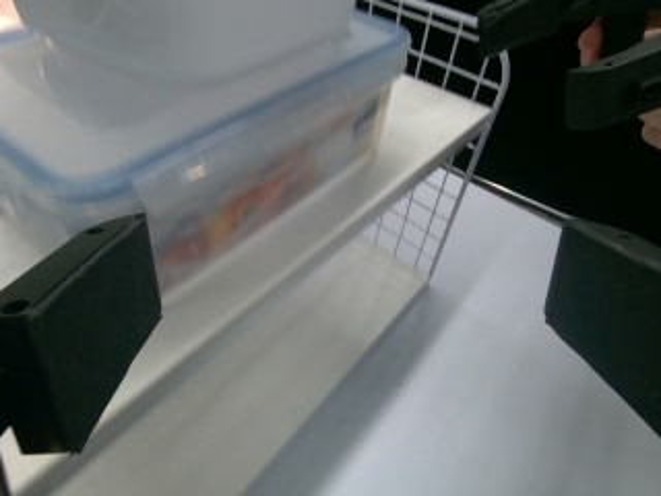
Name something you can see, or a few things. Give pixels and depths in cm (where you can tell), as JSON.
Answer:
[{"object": "blue-rimmed lid", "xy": [195, 174], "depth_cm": 14.8}, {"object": "white tub", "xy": [182, 32]}, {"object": "white wire rack", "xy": [447, 207]}]

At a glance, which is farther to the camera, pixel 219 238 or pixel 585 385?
pixel 585 385

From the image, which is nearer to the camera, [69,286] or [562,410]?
[69,286]

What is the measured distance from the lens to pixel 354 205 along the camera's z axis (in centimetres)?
23.2

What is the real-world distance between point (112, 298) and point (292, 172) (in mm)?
132

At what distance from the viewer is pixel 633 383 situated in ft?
0.262

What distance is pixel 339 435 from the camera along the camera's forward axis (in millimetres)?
350

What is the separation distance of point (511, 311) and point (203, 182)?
389 millimetres

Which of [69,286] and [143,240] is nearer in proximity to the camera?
[69,286]

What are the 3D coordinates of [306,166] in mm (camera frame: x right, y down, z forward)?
(-11, -38, 210)

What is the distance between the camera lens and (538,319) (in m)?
0.454

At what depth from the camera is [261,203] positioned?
19.6cm

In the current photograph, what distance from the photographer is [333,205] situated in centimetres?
23.0

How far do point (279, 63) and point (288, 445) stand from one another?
26.6 cm

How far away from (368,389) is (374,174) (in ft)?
0.674

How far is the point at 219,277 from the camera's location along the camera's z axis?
18.8cm

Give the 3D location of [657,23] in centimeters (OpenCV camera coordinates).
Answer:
(16.6, -11.4, 22.9)

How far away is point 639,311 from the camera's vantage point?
78 mm
